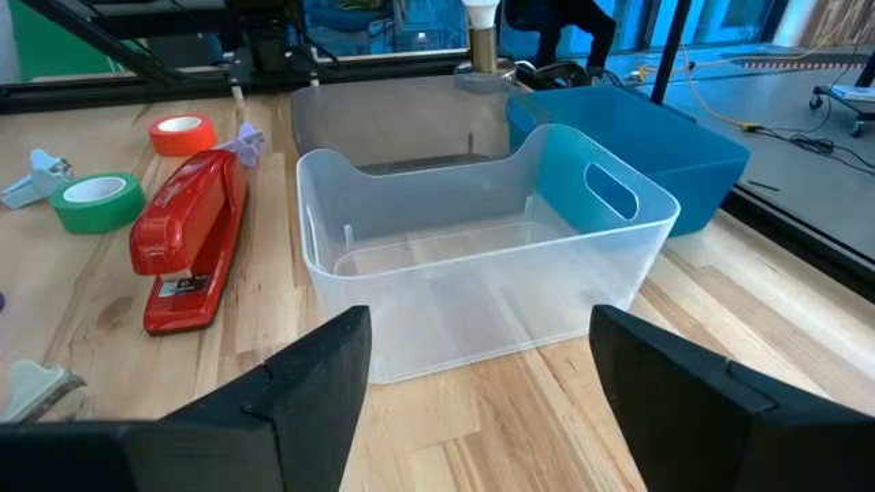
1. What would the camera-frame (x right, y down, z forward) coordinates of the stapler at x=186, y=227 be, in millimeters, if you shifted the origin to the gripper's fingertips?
(-170, -30, 161)
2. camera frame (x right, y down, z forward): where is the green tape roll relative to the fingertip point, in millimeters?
(-285, -51, 236)
